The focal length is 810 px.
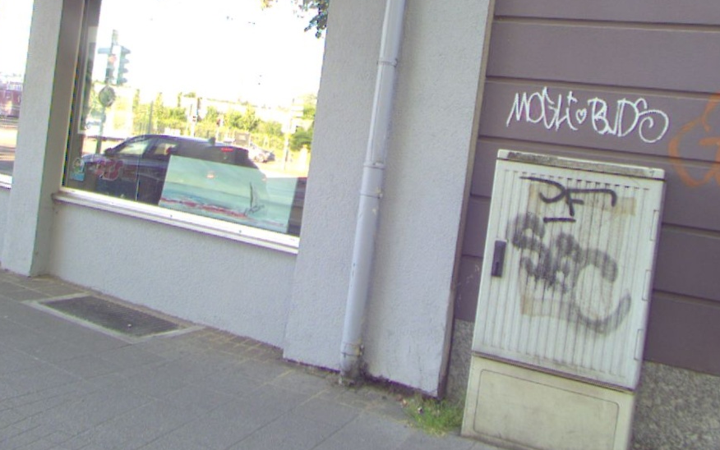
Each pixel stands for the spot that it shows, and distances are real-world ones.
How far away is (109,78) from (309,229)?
240cm

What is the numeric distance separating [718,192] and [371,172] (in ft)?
5.62

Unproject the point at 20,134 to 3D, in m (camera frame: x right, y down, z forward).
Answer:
(-2.77, -0.71, 6.39)

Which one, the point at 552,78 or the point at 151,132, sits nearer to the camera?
the point at 552,78

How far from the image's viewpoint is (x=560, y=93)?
424cm

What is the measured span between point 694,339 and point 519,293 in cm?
84

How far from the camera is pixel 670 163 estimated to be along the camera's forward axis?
4046mm

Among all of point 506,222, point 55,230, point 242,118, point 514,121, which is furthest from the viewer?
point 242,118

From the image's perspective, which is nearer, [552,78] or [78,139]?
[552,78]

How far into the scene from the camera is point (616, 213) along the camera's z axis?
384 centimetres

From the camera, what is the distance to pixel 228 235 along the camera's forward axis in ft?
17.7

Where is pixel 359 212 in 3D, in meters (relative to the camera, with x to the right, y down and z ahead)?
(-0.01, -0.07, 4.73)

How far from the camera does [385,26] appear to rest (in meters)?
4.57

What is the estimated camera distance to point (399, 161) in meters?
4.58

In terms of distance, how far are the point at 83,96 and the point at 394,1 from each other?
3132 millimetres

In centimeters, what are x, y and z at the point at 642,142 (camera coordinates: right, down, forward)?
(138, -39, 408)

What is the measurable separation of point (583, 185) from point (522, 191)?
11.4 inches

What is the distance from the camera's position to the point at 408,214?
4533mm

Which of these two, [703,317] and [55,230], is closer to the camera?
[703,317]

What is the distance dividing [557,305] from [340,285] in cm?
134

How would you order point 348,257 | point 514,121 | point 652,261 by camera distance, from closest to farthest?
point 652,261 → point 514,121 → point 348,257

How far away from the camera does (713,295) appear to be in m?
3.98

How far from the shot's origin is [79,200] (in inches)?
245
